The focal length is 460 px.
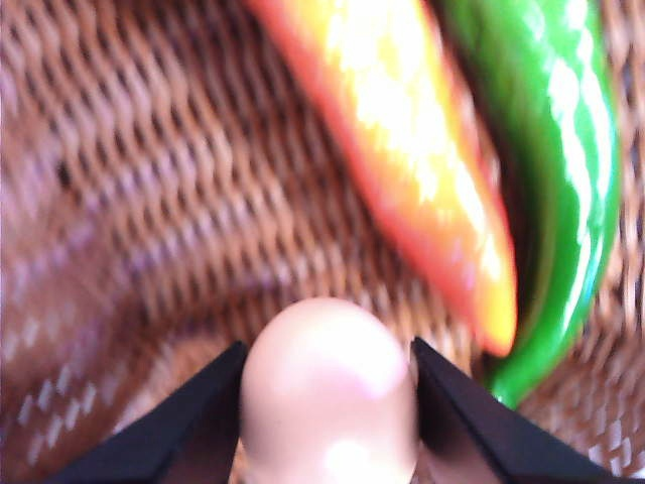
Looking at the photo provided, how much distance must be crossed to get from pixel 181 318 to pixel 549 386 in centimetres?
11.8

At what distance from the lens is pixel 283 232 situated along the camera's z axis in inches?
5.23

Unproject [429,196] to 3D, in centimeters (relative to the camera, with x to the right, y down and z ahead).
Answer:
(2.3, -1.1, 11.2)

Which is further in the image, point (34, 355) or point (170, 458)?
point (34, 355)

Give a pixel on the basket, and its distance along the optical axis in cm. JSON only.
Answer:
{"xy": [152, 202], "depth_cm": 12.6}

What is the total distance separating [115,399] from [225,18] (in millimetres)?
104

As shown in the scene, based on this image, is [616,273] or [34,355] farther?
[616,273]

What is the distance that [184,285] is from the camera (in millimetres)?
133

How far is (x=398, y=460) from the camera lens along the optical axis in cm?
9.3

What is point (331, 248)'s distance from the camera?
5.33 inches

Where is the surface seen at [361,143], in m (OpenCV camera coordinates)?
(0.006, -0.023, 0.108)

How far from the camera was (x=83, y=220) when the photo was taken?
12.5 centimetres

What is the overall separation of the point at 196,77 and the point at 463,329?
0.107m

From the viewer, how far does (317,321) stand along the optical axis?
99 mm

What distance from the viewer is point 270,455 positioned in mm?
91

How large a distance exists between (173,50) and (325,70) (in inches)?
1.77

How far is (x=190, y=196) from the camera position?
0.127 metres

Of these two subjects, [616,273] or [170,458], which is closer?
[170,458]
